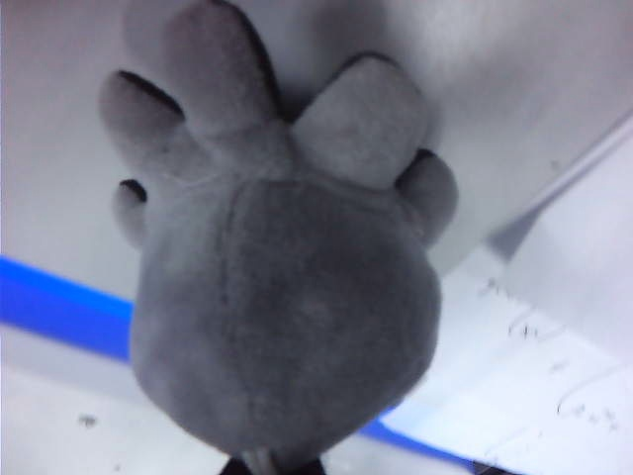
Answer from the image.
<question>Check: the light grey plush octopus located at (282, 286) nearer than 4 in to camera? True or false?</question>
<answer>true</answer>
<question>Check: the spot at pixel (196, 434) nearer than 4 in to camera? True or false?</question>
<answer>true</answer>
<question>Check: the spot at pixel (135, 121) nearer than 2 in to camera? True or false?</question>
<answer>false</answer>
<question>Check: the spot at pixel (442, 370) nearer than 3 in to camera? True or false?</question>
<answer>false</answer>
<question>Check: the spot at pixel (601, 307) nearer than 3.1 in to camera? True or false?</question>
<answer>false</answer>
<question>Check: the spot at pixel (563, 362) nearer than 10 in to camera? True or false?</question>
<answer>true</answer>
